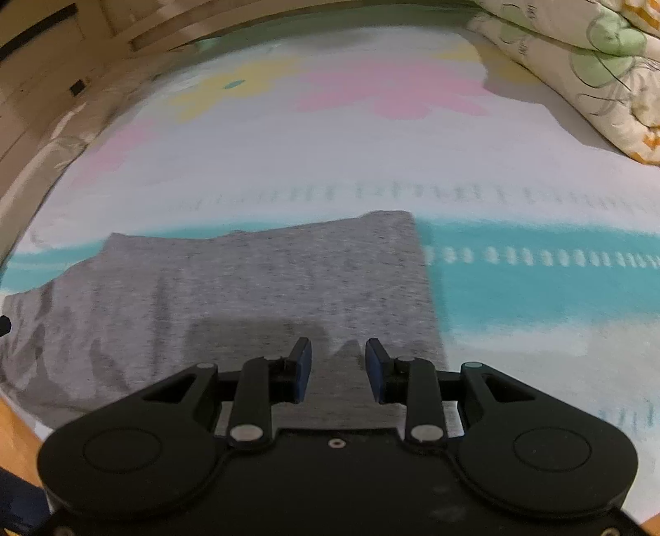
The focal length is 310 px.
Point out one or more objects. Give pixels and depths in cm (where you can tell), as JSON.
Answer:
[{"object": "grey pants", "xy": [256, 297], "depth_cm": 20.5}, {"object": "floral quilt", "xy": [586, 70]}]

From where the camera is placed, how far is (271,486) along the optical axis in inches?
1.69

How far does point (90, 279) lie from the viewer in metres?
0.247

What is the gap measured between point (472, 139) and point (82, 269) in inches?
17.97

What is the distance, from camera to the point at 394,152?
0.291 metres

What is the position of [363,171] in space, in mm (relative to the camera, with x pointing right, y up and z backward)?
(25, 101, -283)

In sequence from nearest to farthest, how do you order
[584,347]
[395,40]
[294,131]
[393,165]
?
[584,347]
[393,165]
[294,131]
[395,40]

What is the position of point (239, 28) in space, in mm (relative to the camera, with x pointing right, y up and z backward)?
(-382, 960, -855)

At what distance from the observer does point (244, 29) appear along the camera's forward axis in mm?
855

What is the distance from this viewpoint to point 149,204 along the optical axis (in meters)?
0.341

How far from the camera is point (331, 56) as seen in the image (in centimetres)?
49.8

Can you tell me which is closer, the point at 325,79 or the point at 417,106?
the point at 417,106

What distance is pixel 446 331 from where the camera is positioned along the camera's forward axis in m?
0.186

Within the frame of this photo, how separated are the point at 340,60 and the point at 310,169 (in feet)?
1.147

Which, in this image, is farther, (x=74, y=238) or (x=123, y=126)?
(x=123, y=126)

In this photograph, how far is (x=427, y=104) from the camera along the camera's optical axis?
33.8cm

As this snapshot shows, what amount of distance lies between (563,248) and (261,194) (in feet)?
0.923

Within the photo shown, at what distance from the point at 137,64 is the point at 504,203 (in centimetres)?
136.3
